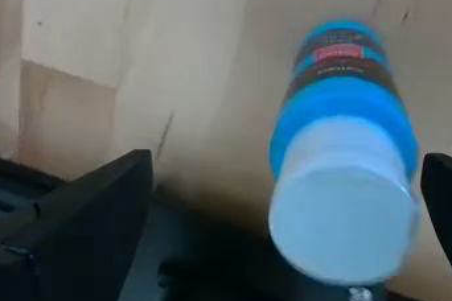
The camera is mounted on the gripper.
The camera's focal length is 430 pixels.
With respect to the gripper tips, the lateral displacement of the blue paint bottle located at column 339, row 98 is 1 cm right.
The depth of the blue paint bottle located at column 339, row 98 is 9 cm.
